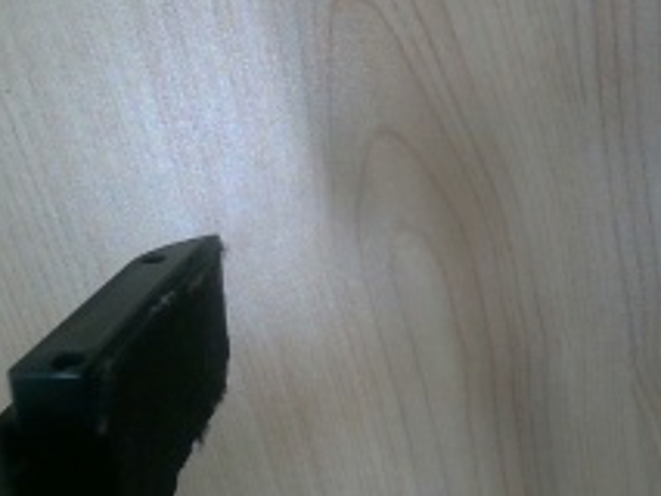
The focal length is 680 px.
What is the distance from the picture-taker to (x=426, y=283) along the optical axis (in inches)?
6.07

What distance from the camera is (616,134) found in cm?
14.1

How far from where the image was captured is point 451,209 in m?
0.149

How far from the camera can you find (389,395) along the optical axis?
0.162 m

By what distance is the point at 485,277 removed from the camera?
152mm

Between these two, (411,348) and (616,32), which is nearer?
(616,32)

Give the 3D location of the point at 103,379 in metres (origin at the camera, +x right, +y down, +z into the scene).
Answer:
(-0.022, 0.013, 0.068)

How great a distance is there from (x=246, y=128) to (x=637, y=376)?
108 millimetres

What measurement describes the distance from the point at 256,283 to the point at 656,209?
9.2 cm

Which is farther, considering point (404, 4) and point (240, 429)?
point (240, 429)

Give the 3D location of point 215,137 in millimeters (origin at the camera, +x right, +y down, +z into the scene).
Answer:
(-24, -24, 151)

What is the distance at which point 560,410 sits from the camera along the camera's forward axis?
0.521ft

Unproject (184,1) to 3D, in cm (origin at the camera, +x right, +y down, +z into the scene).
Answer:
(-3.0, -5.1, 14.4)

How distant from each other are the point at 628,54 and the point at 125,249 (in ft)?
0.391

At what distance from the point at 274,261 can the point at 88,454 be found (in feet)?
0.295

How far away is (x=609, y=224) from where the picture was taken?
146 mm

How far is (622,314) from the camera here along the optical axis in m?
0.151

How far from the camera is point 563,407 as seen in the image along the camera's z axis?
0.159 metres

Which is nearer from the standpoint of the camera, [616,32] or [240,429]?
[616,32]

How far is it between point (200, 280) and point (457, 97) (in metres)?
0.076

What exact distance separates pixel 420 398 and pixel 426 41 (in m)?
0.083
